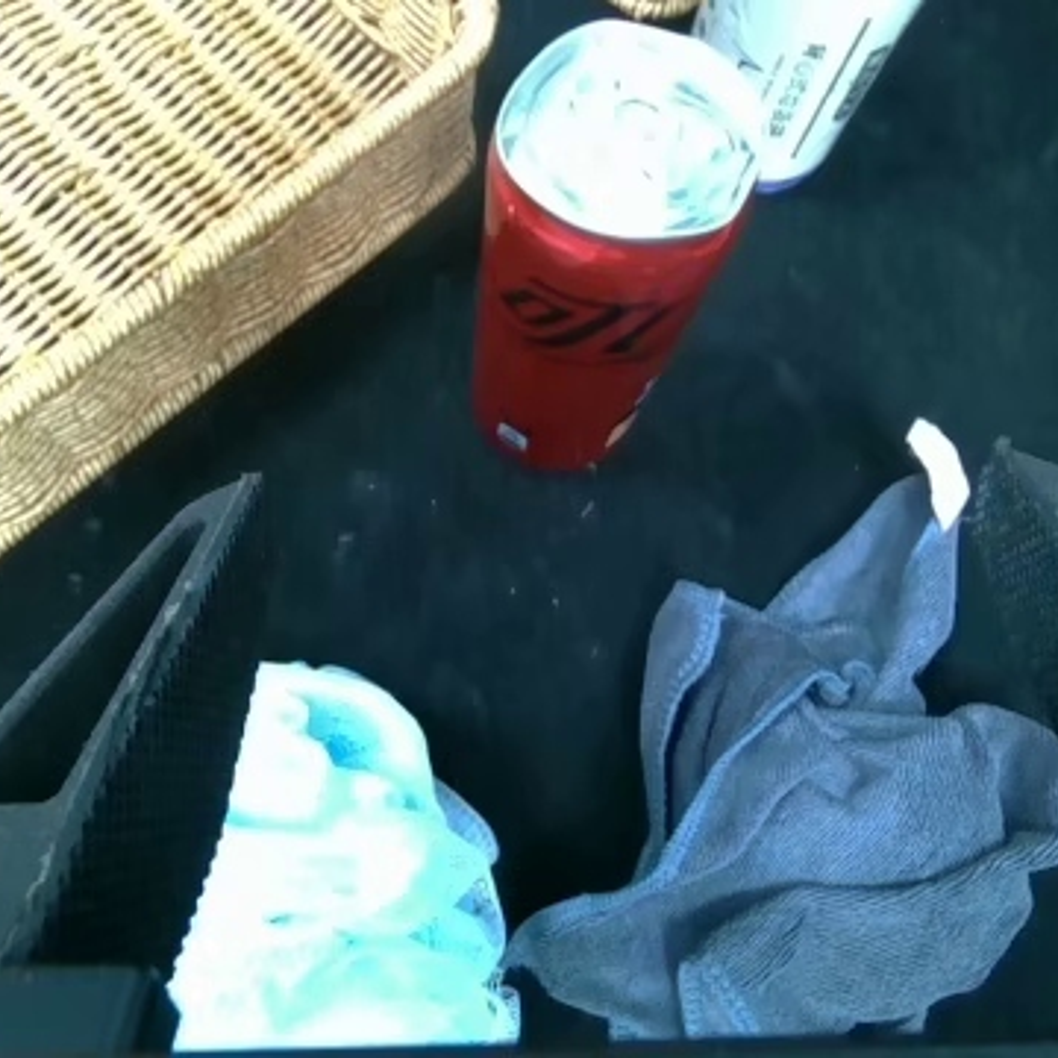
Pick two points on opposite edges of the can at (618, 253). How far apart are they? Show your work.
Actual span ≈ 5.0 cm
Endpoints: (487, 210), (710, 284)
Span in the image = √((710 - 487)² + (284 - 210)²) = 235 px
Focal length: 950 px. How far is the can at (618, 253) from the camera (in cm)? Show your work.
Depth = focal length × actual span / span in the image = 950 × 5.0 / 235 = 20.2 cm
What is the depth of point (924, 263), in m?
0.360
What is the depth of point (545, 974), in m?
0.275
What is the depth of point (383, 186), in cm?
30.0
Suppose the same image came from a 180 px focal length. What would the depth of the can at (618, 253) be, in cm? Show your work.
Depth = focal length × actual span / span in the image = 180 × 5.0 / 235 = 3.8 cm
